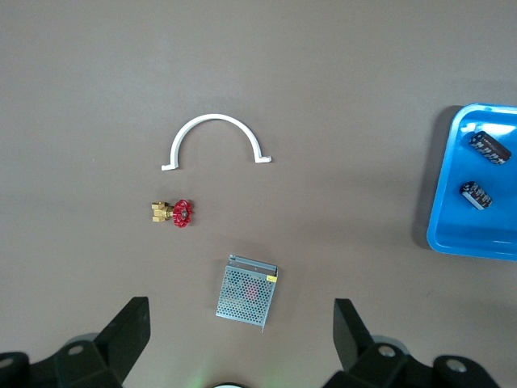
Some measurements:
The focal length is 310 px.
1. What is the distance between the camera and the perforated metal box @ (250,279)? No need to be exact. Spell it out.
five hundred ninety-one millimetres
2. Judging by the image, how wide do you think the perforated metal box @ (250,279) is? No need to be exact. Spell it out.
ninety-seven millimetres
